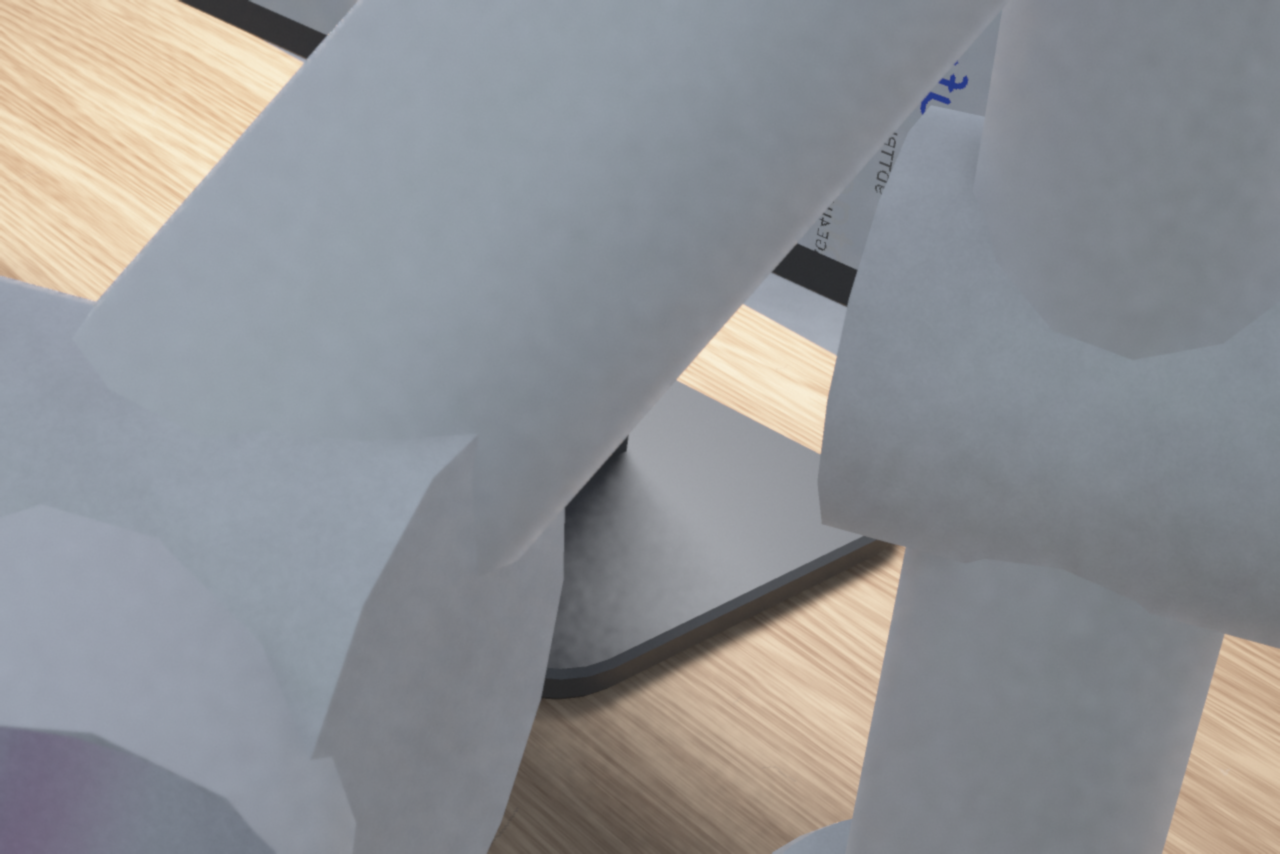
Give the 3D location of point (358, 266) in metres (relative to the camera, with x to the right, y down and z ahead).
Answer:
(-0.031, -0.018, 0.232)

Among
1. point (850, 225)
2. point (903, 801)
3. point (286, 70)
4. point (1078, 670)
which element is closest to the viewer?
point (1078, 670)

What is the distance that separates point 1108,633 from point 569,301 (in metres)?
0.161

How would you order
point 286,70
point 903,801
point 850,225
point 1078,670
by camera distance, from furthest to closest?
point 286,70, point 850,225, point 903,801, point 1078,670

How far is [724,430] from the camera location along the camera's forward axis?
68.9cm

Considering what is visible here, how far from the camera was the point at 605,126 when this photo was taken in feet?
0.761

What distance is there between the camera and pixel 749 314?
80.1cm

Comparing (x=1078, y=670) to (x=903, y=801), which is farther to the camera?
(x=903, y=801)

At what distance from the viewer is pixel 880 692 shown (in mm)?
404

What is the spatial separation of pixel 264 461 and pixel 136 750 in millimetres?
48

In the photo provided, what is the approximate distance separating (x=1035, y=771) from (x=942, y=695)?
2.1 centimetres

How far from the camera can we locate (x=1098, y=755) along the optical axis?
37.2 centimetres

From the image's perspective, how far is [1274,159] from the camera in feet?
1.014

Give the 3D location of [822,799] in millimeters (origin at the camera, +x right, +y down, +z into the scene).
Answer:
(47, 96, 533)

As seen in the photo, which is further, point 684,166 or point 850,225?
point 850,225

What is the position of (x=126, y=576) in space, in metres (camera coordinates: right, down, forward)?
(-0.053, 0.015, 0.215)

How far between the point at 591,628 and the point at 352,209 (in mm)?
350

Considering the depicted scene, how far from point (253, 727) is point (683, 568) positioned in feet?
1.331

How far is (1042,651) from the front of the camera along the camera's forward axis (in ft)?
1.193

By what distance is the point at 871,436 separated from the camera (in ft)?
1.145

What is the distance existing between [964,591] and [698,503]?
0.908 ft

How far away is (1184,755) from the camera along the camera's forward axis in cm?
38.7
